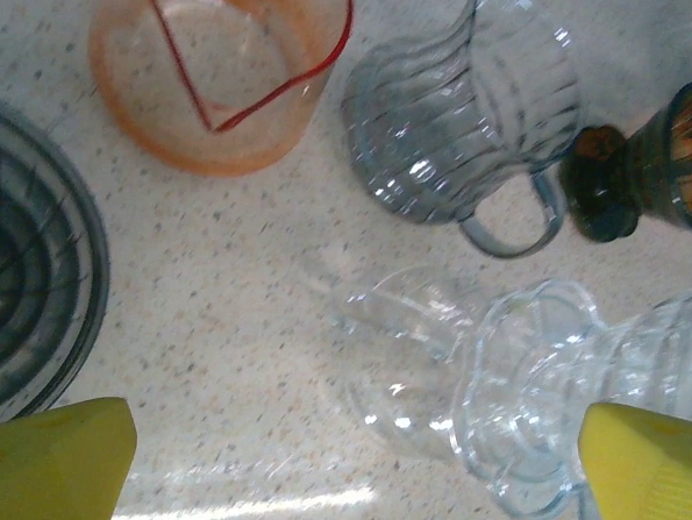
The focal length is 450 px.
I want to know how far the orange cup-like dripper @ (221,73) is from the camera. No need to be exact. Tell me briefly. The camera sees the orange cup-like dripper @ (221,73) at a depth of 9 inches.
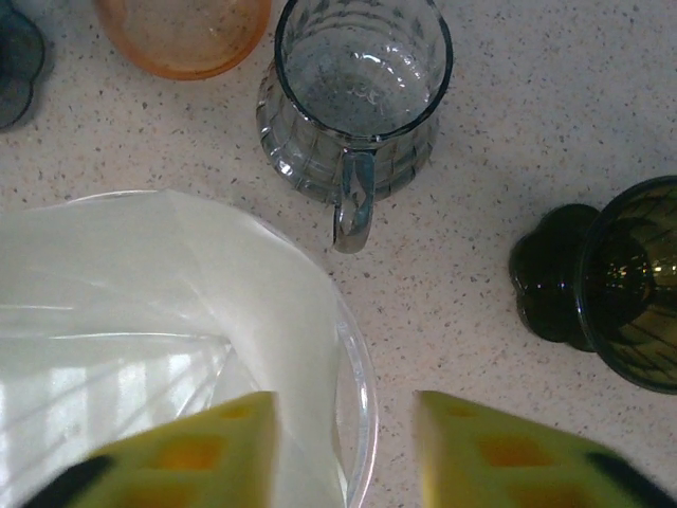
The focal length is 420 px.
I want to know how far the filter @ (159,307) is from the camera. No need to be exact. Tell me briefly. The camera sees the filter @ (159,307) at a depth of 10 inches.
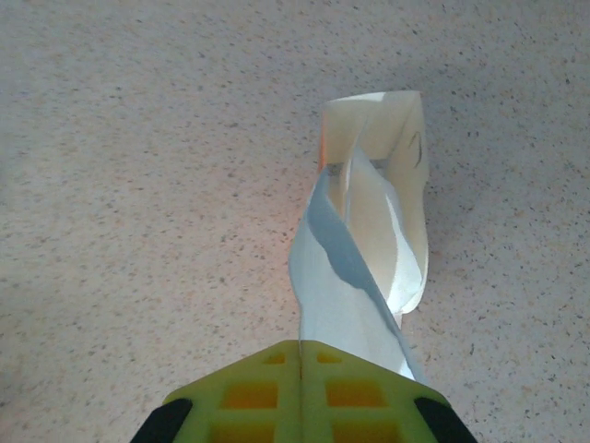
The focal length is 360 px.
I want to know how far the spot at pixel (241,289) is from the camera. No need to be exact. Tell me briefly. The camera sees the spot at pixel (241,289) at a depth of 11 inches.
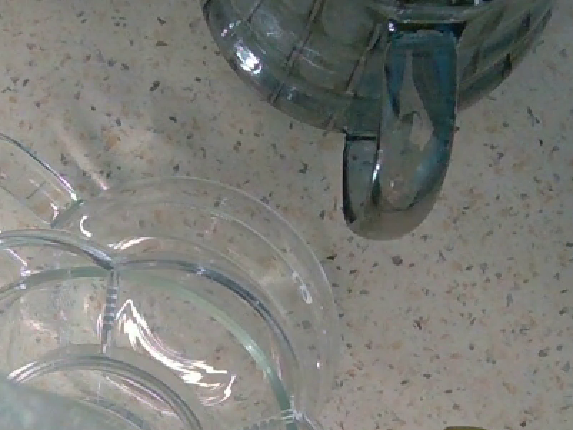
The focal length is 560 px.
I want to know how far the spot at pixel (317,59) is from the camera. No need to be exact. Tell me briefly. The camera sees the spot at pixel (317,59) at a depth of 6 inches.
